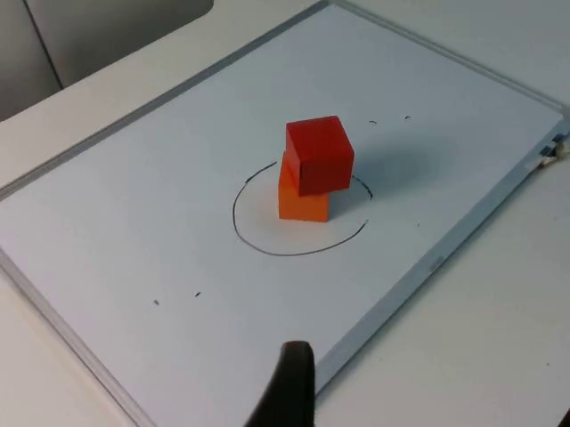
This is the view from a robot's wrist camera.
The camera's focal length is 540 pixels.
The camera sees point (179, 296) at a depth of 50 cm.
A string stretched from point (415, 395) to point (179, 296) would measure 22 cm.
The distance from the camera to point (540, 81) is 70 cm.
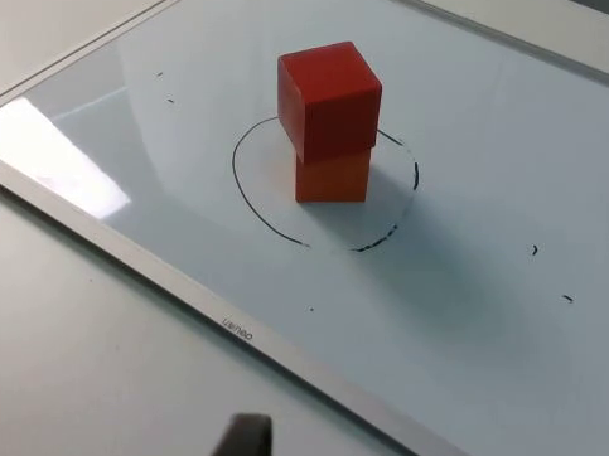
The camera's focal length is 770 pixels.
The camera sees point (280, 292) at a depth of 48 cm.
A string stretched from point (280, 292) to point (322, 399) would measure 8 cm.
The distance from the camera to point (39, 387) is 44 cm.
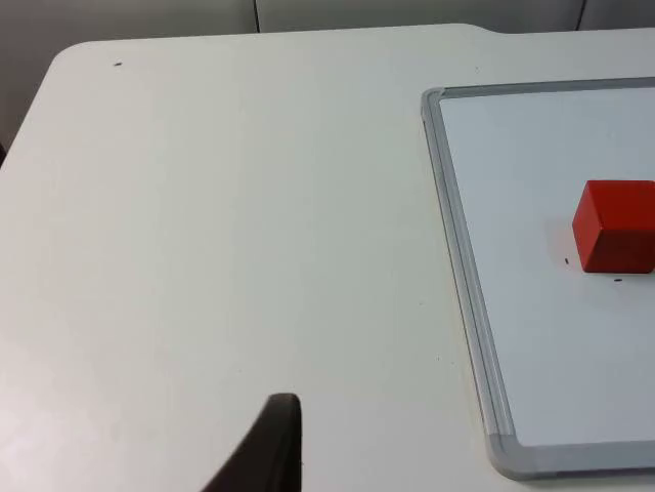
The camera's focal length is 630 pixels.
The camera sees point (189, 176) at a depth of 58 cm.
A string stretched from point (227, 258) to point (12, 242) would measure 19 cm.
The distance from the camera to point (254, 58) is 71 cm.
